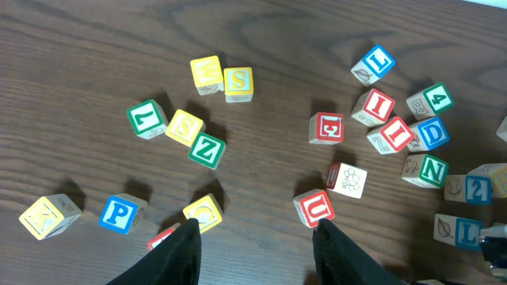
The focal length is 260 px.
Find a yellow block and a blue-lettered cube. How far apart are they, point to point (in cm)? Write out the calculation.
Yellow block: pixel (203, 210), depth ≈ 25.4 cm
Blue-lettered cube: pixel (428, 129), depth ≈ 28.2 cm
Difference in the image plane ≈ 25.7 cm
Depth difference = 28.2 − 25.4 = 2.8 cm
Straight-line distance = √(difference in the image plane² + depth difference²) = √(25.7² + 2.8²) = 25.9 cm
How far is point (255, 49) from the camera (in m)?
0.311
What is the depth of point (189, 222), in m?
0.090
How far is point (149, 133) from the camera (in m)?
0.268
